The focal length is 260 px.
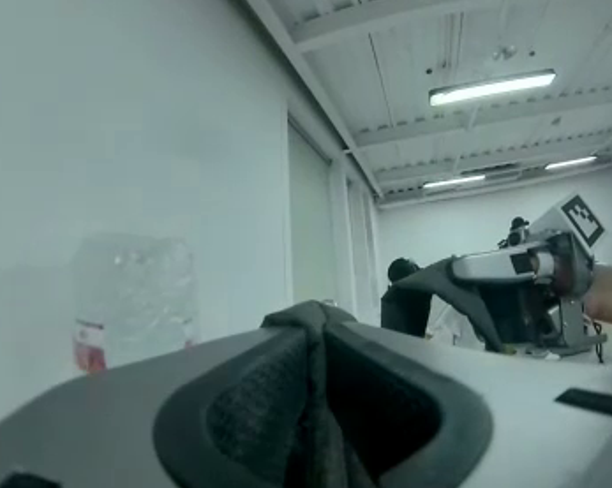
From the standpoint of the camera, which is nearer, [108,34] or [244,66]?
[108,34]

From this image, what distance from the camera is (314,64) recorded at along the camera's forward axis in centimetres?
188.6

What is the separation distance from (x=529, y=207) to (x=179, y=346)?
599.7 centimetres

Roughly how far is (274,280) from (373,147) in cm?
254.0

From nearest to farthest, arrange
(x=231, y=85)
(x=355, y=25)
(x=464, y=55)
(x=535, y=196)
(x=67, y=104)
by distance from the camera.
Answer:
(x=67, y=104) < (x=231, y=85) < (x=355, y=25) < (x=464, y=55) < (x=535, y=196)

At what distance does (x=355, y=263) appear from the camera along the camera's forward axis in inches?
143.59

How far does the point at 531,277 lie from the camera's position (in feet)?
0.66

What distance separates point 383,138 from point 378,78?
3.531 ft

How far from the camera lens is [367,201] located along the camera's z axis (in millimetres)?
4635

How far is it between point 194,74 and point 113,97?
0.42 meters

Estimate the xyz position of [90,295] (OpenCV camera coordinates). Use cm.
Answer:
(-37.7, 10.8, 40.6)

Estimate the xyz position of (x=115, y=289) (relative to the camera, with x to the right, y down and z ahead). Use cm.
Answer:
(-33.4, 9.4, 42.3)

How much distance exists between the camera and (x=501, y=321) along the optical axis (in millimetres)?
229

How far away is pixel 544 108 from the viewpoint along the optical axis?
2244mm

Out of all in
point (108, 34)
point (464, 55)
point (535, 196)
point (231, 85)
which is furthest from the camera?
point (535, 196)

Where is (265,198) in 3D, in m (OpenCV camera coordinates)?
(-0.217, -0.239, 1.384)

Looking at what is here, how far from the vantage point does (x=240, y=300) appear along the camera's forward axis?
113.2 centimetres

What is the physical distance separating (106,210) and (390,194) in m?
5.02

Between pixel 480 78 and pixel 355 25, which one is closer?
pixel 355 25

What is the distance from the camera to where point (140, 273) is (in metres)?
0.46

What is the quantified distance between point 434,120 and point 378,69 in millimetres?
1297

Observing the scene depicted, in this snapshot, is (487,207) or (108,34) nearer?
(108,34)

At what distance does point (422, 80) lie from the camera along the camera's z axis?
208.8 cm
